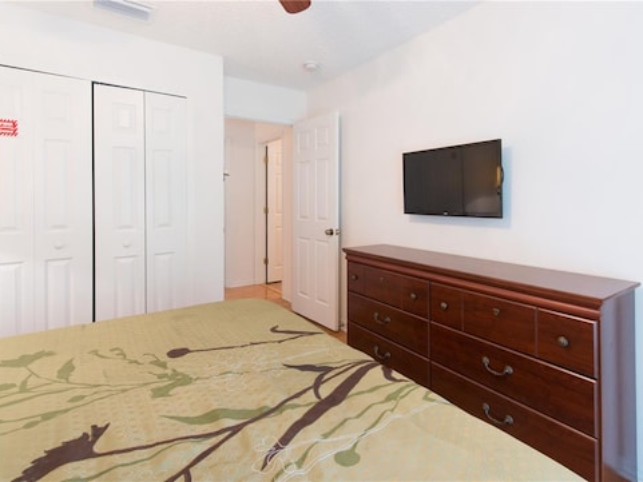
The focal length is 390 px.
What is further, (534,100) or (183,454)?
(534,100)

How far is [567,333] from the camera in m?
1.52

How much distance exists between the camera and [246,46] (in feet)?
10.4

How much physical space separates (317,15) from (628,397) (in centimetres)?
278

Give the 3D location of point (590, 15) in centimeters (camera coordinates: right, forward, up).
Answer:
(136, 188, 114)

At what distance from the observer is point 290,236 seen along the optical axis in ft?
16.1

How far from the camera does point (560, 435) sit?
5.07 ft

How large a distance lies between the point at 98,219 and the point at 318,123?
211 centimetres

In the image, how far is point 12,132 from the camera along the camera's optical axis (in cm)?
273

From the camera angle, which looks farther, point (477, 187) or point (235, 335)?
point (477, 187)

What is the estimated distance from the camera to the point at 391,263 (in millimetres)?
2463

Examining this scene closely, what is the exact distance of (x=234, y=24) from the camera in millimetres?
2805

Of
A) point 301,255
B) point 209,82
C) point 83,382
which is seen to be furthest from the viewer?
point 301,255

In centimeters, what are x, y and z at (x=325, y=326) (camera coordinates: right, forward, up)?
(5, 392, -86)

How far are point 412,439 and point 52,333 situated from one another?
1.59 meters

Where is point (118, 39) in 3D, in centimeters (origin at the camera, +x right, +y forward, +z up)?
(-151, 303, 151)

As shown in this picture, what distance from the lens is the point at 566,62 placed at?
1992mm

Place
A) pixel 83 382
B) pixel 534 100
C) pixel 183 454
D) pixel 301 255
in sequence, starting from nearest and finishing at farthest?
1. pixel 183 454
2. pixel 83 382
3. pixel 534 100
4. pixel 301 255

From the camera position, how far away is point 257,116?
4.10 meters

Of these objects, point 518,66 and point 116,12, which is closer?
point 518,66

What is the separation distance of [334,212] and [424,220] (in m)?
1.07

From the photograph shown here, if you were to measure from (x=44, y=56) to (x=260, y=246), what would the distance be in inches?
144

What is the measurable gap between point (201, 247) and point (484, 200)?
2329 mm
